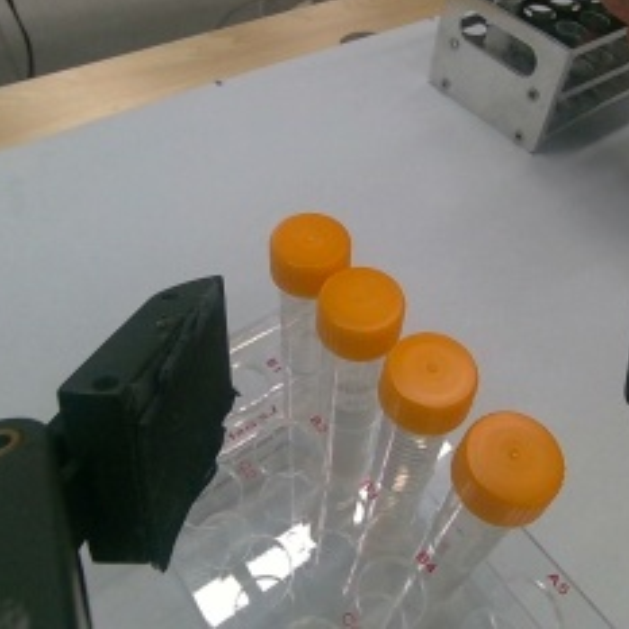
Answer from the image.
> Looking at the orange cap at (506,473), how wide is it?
About 1.9 cm across.
